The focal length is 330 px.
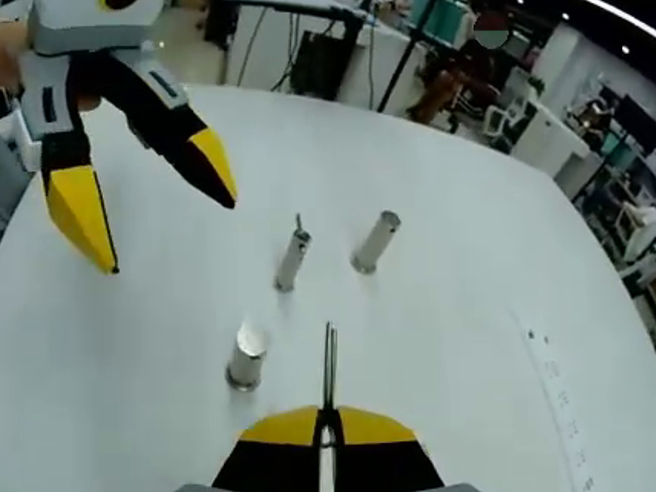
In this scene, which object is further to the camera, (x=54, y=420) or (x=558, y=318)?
(x=558, y=318)

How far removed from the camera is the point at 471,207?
0.48 m

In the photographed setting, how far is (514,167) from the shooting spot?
0.72 metres

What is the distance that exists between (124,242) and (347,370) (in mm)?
218

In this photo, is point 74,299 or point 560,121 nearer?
point 74,299

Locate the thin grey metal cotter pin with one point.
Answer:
[330, 364]

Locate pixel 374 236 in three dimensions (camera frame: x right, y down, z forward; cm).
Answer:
(4.2, -0.8, 28.8)

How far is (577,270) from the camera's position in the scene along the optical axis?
50.8cm

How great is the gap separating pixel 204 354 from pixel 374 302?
6.18 inches

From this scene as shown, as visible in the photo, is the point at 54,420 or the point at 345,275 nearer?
the point at 54,420

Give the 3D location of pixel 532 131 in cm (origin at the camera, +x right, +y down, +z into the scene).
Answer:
(219.9, -125.4, 283.1)

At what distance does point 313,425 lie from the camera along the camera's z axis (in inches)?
3.59

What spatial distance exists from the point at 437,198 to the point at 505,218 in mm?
157

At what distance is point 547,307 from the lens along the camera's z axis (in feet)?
1.28

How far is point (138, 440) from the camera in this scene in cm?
15.4

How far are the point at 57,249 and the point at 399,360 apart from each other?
0.32 metres

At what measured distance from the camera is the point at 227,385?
0.20 meters

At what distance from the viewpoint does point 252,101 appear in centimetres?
48.2
